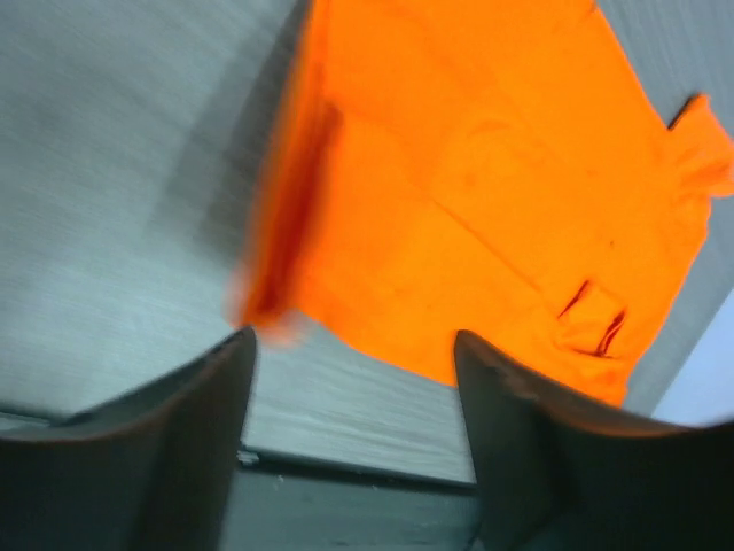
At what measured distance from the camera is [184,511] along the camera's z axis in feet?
0.277

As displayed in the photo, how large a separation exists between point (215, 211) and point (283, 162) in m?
0.046

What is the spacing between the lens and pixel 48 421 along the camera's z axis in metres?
0.232

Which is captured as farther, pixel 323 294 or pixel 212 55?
pixel 323 294

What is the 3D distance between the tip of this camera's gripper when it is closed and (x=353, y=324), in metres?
0.171

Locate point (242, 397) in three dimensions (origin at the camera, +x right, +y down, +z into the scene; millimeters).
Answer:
(-36, 34, 128)

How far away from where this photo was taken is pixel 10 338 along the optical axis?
0.686 ft

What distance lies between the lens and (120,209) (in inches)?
8.47

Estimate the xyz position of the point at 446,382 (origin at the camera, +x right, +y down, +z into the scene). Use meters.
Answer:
(0.071, 0.094, 0.404)

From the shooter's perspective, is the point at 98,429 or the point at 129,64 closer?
the point at 98,429

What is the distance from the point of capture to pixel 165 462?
0.076 m

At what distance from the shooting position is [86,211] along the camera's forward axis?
8.18 inches

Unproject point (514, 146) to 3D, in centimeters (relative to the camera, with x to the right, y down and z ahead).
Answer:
(11.2, -10.0, 34.2)

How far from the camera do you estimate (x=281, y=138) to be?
0.803 feet

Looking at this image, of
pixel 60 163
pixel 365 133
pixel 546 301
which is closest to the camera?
pixel 60 163

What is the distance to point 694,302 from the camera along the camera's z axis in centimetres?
67.6

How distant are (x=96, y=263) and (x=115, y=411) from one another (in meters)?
0.168

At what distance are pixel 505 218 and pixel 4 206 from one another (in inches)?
12.63

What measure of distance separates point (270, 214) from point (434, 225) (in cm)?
12.5

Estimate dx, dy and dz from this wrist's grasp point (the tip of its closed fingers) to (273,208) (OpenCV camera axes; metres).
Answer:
(-0.051, -0.058, 0.107)

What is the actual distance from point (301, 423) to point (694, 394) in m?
0.763

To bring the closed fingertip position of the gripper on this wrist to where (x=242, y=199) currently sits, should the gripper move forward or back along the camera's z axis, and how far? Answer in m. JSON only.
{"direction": "forward", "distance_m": 0.096}

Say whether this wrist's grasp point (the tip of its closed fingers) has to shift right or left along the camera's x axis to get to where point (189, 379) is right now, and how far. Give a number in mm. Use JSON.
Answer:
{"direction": "left", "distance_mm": 35}

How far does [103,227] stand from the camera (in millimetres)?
214

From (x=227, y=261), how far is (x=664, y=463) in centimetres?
23.6

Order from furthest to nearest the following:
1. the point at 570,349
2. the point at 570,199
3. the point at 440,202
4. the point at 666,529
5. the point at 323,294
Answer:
the point at 570,349
the point at 570,199
the point at 440,202
the point at 323,294
the point at 666,529

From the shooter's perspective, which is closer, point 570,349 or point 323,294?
point 323,294
